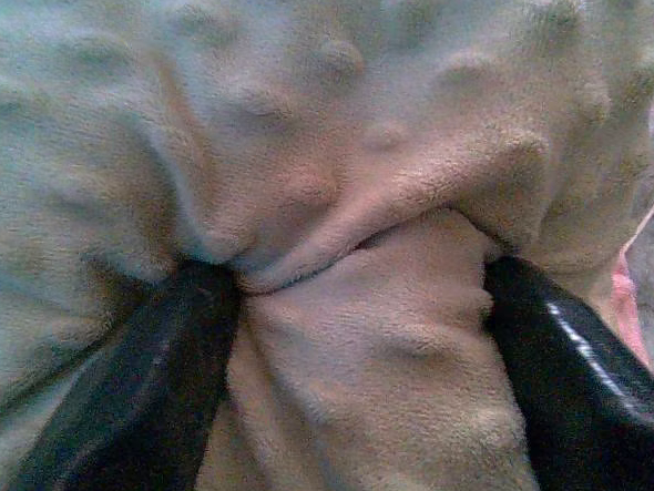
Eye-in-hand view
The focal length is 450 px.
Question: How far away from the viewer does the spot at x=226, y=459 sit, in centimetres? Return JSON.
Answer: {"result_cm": 8.1}

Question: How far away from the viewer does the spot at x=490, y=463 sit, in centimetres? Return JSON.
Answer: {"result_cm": 6.9}

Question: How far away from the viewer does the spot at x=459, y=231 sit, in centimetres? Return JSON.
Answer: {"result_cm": 8.6}

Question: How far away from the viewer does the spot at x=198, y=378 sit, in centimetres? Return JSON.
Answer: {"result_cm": 7.4}

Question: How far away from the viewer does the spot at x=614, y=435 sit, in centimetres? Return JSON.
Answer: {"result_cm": 5.9}

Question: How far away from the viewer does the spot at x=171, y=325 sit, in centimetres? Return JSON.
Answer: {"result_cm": 7.1}

